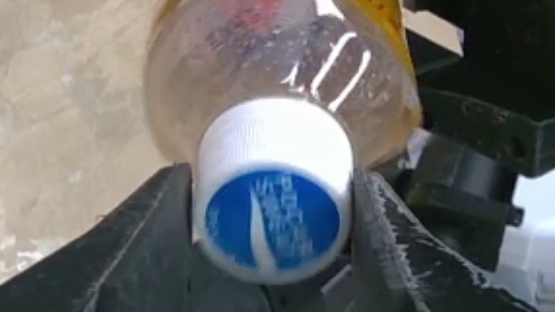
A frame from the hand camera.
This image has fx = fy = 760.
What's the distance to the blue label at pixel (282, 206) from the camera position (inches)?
Looks like 5.2in.

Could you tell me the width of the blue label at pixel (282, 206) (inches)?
I'd estimate 0.9in.

